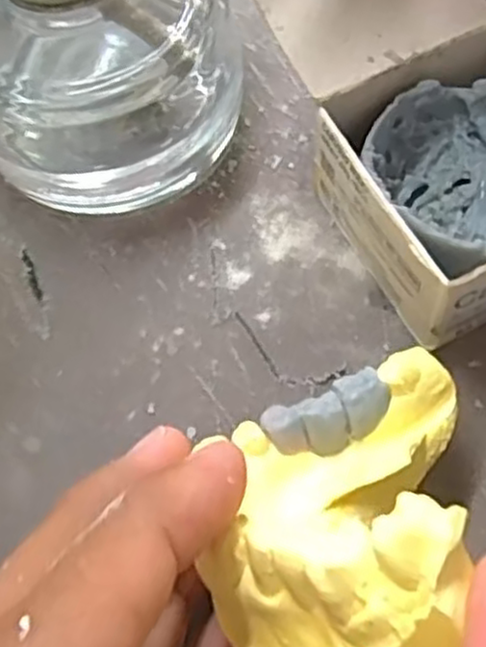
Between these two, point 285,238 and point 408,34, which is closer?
point 408,34

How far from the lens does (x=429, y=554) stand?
98 millimetres

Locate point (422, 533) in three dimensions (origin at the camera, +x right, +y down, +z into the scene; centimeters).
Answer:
(2.3, 2.5, 9.8)

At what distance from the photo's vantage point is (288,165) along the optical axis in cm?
20.0

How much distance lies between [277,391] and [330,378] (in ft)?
0.041

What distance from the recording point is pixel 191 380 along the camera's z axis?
0.587ft

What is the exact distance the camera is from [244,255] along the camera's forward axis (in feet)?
0.625

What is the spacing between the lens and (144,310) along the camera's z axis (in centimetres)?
18.8

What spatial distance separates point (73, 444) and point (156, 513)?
0.251 feet

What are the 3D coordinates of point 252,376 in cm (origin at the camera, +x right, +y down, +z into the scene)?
(0.2, 1.1, 17.7)

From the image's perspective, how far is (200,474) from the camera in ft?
0.365

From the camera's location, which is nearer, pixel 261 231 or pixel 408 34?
pixel 408 34

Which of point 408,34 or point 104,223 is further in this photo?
point 104,223

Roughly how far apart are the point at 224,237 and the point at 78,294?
1.57 inches

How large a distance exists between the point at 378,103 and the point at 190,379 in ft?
0.260

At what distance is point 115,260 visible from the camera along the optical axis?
19.4 centimetres

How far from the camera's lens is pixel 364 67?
0.544 feet

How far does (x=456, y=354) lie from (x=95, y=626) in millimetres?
110

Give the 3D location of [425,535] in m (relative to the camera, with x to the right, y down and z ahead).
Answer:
(0.023, 0.026, 0.098)

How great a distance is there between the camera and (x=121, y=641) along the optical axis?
3.65 inches
